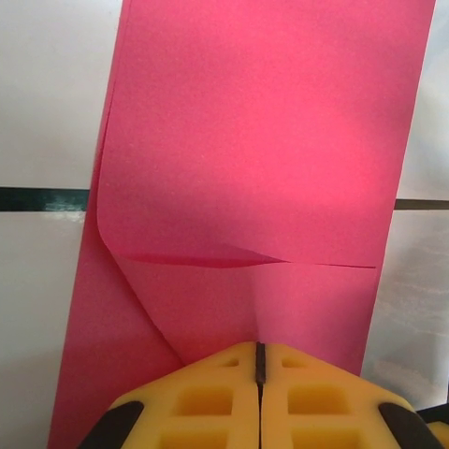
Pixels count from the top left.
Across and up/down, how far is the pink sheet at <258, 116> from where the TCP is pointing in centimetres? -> 0.1 cm to the left, then 5.6 cm up.
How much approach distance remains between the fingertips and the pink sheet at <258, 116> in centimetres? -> 2.4 cm.
